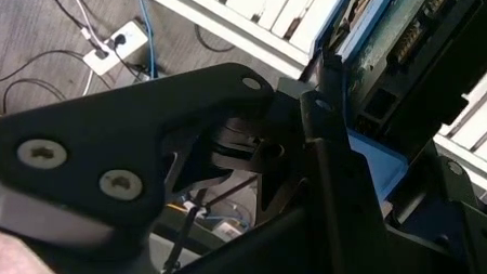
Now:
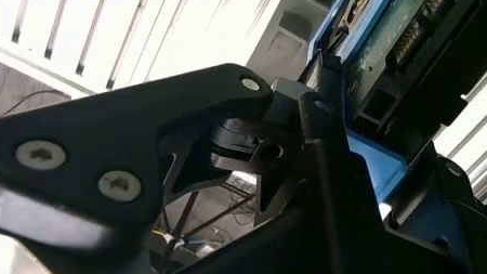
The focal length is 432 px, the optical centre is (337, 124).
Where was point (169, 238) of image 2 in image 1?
[190, 206]
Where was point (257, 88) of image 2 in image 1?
on the gripper
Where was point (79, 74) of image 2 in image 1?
out of view
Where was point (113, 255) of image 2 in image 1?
on the gripper
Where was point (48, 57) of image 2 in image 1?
out of view
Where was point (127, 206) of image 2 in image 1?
on the gripper
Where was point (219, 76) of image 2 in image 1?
on the gripper
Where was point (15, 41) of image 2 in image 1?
out of view
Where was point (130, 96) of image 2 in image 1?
on the gripper
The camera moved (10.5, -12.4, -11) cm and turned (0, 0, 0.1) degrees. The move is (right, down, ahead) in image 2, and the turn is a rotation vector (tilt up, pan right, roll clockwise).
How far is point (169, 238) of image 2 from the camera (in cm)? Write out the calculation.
Same point in image 1: (190, 206)
Lens distortion: small
Without the rotation = (190, 206) rotated by (0, 0, -0.1) degrees = (190, 206)
Shift in y = 206 − 238 = -32 px
Pixels from centre = 206 − 124 = 82 px
Depth = (focal length × move down − pixels from centre × move ahead) / shift = (432 × (-12.4) − 82 × (-11)) / (-32) = (-5356.8 − (-902)) / (-32) = -4454.8 / (-32) = 139.2 cm
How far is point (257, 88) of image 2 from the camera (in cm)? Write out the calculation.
Same point in image 1: it moves with the camera, so can't triangulate
Estimated depth ≈ 11.0 cm
